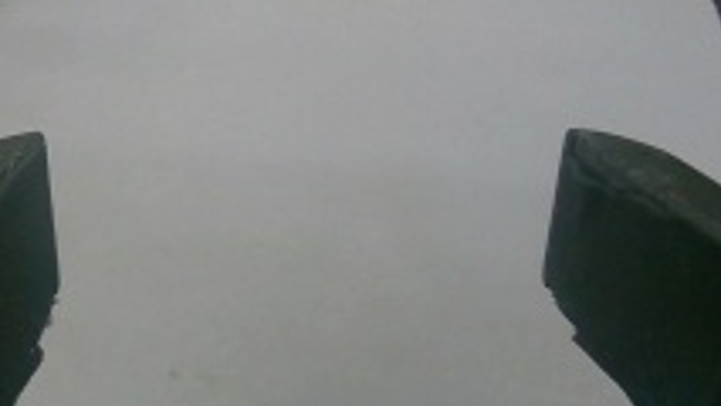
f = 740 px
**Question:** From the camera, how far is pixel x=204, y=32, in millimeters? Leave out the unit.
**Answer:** 227

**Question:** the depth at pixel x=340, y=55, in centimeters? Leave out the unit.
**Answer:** 22.2

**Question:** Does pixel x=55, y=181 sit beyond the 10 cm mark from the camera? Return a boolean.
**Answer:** True

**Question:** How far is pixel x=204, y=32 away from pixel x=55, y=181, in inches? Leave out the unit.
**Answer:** 2.7

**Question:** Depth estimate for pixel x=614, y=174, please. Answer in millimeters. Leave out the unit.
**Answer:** 94

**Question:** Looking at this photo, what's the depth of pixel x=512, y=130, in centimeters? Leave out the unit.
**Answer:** 20.7

